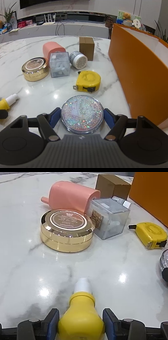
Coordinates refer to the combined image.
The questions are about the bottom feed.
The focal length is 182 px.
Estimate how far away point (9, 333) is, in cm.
9.2
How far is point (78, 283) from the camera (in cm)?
18.2
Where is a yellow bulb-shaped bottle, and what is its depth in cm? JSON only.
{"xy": [81, 324], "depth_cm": 12.3}
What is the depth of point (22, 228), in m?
0.26
